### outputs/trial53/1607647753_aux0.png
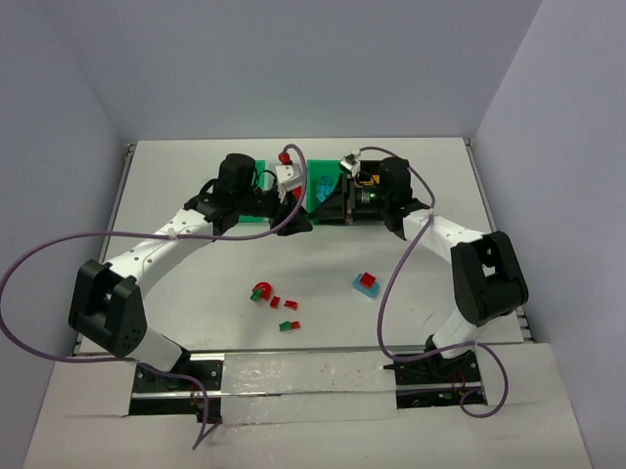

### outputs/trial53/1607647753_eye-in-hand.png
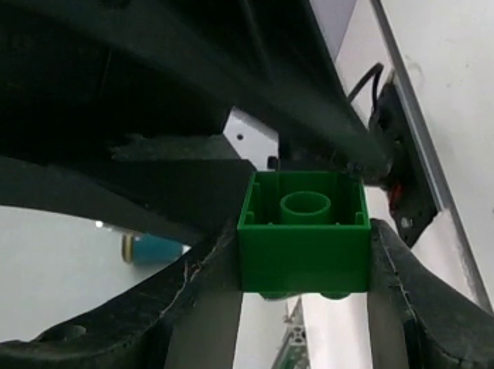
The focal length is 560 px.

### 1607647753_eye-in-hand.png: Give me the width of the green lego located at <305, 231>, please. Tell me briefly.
I'd put it at 3.1cm.

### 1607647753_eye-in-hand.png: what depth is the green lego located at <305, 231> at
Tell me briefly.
Estimated at 13.0cm.

